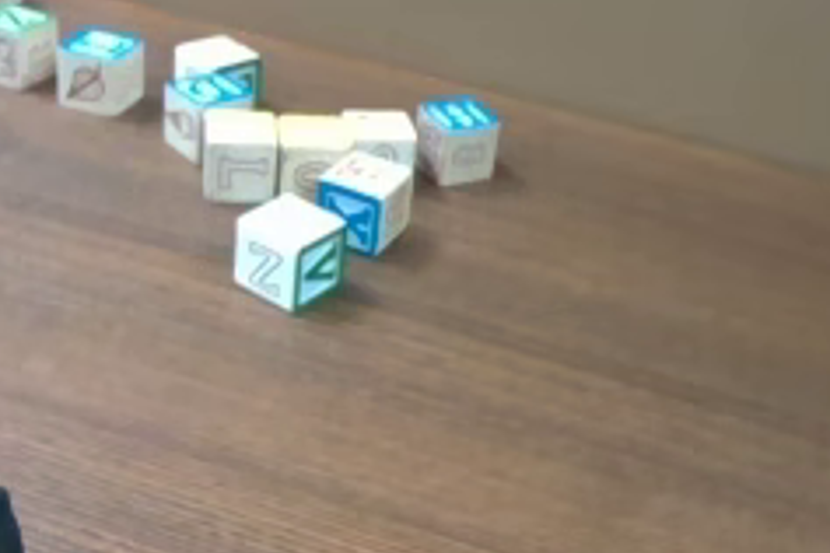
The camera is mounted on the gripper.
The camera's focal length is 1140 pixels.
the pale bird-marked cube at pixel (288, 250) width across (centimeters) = 4.0
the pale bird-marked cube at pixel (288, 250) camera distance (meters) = 0.419
